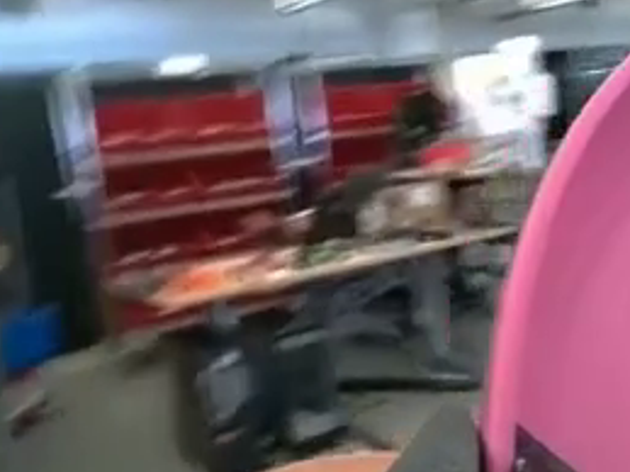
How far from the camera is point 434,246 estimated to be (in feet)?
11.340

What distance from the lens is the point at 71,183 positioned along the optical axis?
4.191 meters

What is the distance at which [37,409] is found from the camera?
3.890 m

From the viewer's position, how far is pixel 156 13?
4.410 metres

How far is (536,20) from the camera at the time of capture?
4993 millimetres

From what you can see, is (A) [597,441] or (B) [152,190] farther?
(B) [152,190]

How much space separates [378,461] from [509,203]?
3574 mm

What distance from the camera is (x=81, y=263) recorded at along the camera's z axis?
4215 millimetres

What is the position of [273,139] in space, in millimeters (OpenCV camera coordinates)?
(-208, -516, 4395)

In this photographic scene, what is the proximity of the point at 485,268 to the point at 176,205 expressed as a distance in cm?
168.4

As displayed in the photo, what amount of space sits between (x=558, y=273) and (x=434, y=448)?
53mm

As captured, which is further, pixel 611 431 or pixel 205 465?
pixel 205 465

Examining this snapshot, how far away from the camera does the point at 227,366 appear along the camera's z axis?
2.938 m

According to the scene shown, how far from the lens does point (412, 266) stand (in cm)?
387.7

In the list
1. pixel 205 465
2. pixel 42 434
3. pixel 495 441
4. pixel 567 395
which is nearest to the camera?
pixel 495 441

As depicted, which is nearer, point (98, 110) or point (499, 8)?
point (98, 110)

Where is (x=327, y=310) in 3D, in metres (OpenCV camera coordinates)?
(0.062, 0.319, 3.348)

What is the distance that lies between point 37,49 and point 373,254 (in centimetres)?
208.1

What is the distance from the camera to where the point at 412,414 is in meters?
3.190

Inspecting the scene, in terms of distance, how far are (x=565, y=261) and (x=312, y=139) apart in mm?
4352

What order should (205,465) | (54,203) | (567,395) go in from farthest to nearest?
(54,203), (205,465), (567,395)

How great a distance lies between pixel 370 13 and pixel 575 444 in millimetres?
4868

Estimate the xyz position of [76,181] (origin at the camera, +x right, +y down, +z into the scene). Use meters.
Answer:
(-1.197, -0.269, 4.190)
